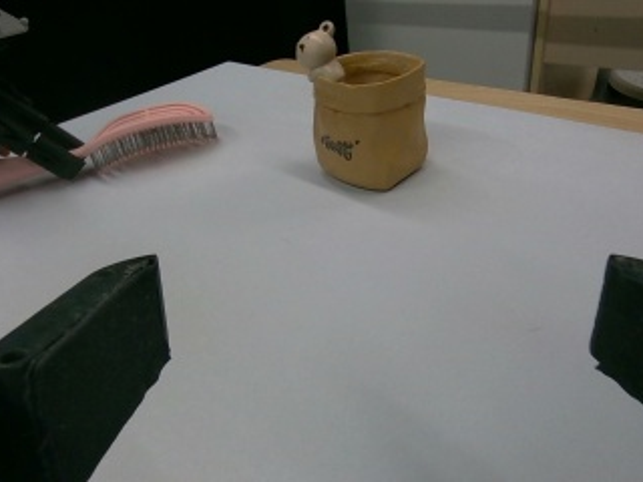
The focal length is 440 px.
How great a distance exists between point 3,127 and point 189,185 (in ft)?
0.504

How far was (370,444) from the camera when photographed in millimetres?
165

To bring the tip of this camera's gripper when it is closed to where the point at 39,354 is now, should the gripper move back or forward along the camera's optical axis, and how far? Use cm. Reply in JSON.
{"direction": "back", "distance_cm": 5.3}

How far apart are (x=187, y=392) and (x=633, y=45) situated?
1450 mm

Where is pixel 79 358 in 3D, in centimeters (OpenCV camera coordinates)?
(-3.6, 1.7, 6.6)

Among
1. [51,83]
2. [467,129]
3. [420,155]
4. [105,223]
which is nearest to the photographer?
[420,155]

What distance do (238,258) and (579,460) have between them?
0.202 metres

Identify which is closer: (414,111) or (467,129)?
(414,111)

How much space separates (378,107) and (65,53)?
104.7 cm

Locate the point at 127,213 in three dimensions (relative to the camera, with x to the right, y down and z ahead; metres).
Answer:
(-0.150, -0.021, 0.344)

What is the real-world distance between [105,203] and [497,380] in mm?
323

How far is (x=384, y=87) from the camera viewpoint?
0.868 feet

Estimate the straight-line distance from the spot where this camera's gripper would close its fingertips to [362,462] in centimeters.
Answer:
9.0

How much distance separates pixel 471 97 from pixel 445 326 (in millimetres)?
338

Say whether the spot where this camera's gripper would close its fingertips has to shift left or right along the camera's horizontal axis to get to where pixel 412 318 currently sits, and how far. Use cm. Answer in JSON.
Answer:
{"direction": "right", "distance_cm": 3.1}

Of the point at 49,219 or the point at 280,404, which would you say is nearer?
the point at 280,404

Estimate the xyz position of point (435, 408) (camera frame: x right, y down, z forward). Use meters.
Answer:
(0.045, 0.067, 0.172)

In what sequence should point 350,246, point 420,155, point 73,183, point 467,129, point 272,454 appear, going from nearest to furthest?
point 272,454 < point 350,246 < point 420,155 < point 467,129 < point 73,183

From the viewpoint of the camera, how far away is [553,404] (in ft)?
0.540

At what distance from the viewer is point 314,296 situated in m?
0.236

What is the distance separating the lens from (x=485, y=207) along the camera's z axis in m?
0.275

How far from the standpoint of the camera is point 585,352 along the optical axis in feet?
0.592

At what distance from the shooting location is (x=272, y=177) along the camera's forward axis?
35.3 cm

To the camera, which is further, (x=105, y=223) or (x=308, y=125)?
(x=308, y=125)

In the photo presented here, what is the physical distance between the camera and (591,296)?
0.668 feet

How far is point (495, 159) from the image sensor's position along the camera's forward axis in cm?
32.0

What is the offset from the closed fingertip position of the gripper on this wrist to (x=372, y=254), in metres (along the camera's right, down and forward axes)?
(0.017, 0.001, 0.145)
